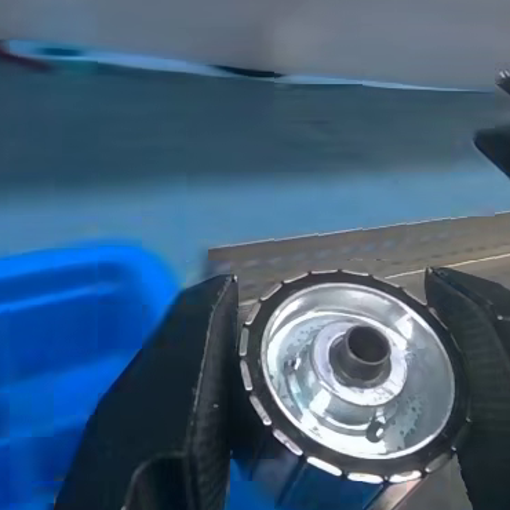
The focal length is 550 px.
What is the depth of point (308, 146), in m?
0.481
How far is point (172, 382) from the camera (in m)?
0.067
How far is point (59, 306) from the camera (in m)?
0.212
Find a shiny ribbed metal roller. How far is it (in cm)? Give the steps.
Location: (352, 407)
Opposite edges: (239, 396), (466, 404)
Apparent size = sqrt((466 - 239)**2 + (404 - 396)**2) = 227 px
True size ~ 3.4 cm
Depth = focal length * true size / apparent size = 550 * 3.4 / 227 = 8.2 cm
